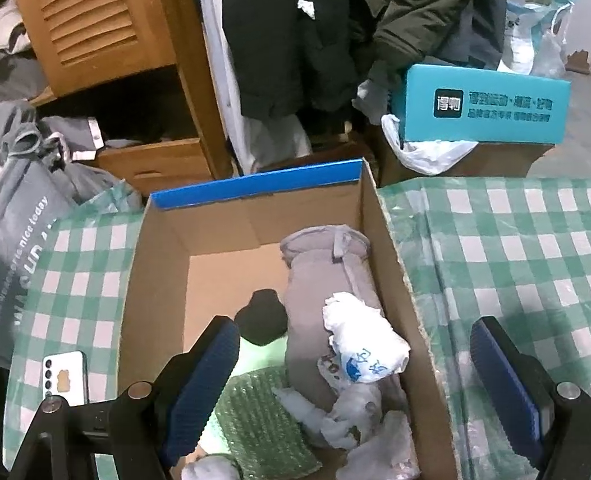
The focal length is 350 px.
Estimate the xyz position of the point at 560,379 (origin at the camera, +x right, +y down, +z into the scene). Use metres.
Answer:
(0.266, 0.153, 0.257)

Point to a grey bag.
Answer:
(19, 241)

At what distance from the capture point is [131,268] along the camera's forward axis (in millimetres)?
280

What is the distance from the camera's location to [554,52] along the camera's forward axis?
1.480ft

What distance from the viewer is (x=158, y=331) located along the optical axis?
304 mm

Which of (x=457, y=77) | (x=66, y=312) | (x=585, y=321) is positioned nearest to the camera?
(x=585, y=321)

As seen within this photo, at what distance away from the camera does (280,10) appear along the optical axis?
46.1 cm

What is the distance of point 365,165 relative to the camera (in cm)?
30.6

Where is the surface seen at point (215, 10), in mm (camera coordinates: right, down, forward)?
(-165, -411, 517)

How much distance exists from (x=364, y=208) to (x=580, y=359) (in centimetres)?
30.1

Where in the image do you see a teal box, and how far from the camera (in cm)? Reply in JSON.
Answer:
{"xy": [485, 109], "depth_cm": 49.3}

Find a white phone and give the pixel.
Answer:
[67, 378]

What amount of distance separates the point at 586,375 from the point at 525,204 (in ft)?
0.786

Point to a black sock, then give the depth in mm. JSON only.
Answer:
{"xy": [260, 325], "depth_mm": 316}

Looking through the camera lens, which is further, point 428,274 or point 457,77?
point 457,77

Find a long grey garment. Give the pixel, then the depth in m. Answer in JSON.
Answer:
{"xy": [322, 286], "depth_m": 0.313}

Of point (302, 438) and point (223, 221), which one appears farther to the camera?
point (223, 221)

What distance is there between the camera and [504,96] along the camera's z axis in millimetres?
475

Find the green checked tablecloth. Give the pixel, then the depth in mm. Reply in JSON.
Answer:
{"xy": [552, 252], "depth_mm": 344}

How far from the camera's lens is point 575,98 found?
110.1cm

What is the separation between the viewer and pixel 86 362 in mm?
354

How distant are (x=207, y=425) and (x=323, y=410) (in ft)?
0.371

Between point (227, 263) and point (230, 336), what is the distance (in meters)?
0.298
